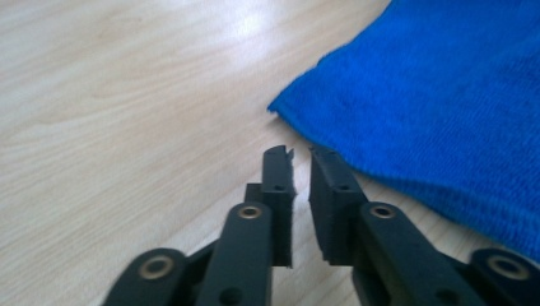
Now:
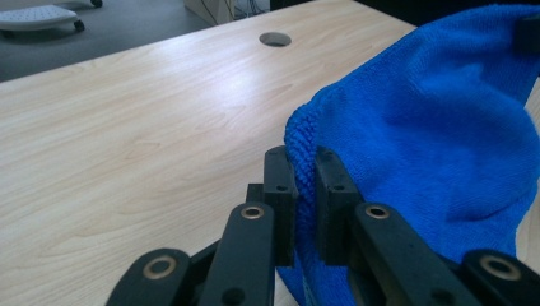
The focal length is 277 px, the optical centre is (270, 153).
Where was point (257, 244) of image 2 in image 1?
on the gripper
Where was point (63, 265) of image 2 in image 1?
[25, 155]
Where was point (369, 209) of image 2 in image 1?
on the gripper
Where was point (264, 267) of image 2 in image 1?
on the gripper
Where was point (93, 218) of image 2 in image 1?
[61, 103]
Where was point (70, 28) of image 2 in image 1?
out of view
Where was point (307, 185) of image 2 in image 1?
moved
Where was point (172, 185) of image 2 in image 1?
[158, 63]
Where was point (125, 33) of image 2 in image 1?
out of view
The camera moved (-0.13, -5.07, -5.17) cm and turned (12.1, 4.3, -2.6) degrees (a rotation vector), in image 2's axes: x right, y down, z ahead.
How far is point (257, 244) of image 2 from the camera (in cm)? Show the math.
Match in image 1: it moves with the camera, so can't triangulate
Depth by eye ≈ 6.0 cm
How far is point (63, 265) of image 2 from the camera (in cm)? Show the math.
Match in image 1: (25, 155)
Lens distortion: small
With the camera's turn undone = (25, 155) rotated by (-12.1, -4.3, 2.6) degrees = (-22, 204)
Disparity in x = -22 - 63 = -85 px
Pixels from centre = -22 - 270 = -292 px
Depth = (focal length * move right - pixels from centre * move ahead) / disparity = (277 * (-0.13) - (-292) * (-5.17)) / (-85) = (-36.01 - 1509.64) / (-85) = -1545.65 / (-85) = 18.2 cm
